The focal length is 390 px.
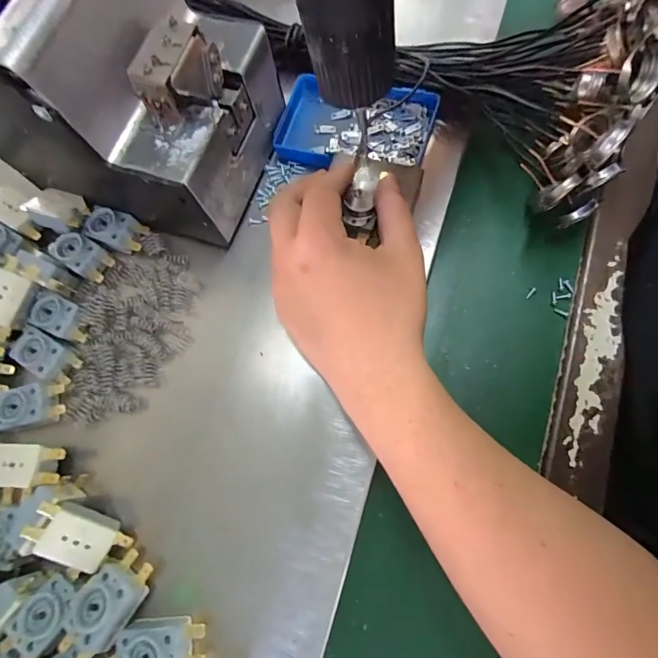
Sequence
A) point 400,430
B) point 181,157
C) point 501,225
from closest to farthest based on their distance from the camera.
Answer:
point 400,430 → point 181,157 → point 501,225

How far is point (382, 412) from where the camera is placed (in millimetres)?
208

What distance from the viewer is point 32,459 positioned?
254 millimetres

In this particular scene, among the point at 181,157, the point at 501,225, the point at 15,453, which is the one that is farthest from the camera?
the point at 501,225

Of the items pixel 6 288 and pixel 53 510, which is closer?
pixel 53 510

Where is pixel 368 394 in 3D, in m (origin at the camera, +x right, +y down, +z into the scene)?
(0.022, 0.035, 0.212)

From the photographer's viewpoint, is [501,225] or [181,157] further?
[501,225]

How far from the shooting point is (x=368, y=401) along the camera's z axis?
21.3 centimetres

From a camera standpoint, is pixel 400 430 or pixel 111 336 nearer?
pixel 400 430

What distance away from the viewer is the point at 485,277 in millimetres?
295

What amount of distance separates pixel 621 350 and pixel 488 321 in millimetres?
86

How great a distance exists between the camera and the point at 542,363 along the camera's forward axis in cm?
27.9

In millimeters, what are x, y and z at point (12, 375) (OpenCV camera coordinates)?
(-240, 36, 294)

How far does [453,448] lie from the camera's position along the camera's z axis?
0.20m

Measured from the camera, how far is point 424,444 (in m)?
0.20

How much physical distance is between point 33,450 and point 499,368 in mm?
321

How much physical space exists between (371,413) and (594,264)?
0.21 m

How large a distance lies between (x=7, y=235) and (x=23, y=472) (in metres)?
0.18

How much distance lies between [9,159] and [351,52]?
0.31 meters

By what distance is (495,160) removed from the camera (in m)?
0.31

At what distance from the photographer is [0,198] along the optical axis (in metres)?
0.31

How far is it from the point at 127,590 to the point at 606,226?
40.0cm

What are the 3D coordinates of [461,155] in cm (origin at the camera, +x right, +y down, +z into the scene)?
(10.4, -13.5, 31.1)
